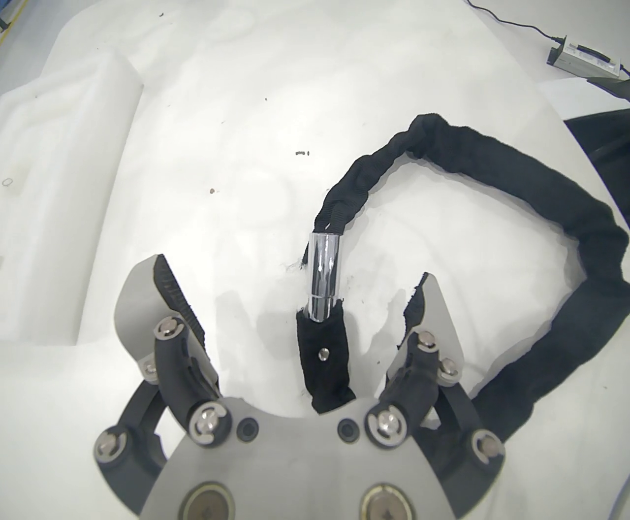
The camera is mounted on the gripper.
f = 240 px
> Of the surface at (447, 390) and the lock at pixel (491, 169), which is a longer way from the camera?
The lock at pixel (491, 169) sits farther back.
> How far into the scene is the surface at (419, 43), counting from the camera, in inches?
Its depth is about 8.3 inches.
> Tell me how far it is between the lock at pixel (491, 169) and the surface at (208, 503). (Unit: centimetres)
Somewhere around 20.5 centimetres.
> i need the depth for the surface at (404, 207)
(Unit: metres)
Approximately 0.166 metres.
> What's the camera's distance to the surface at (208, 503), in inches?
About 1.8 inches from the camera.
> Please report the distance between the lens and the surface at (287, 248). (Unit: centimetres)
I'd estimate 17.3 centimetres.
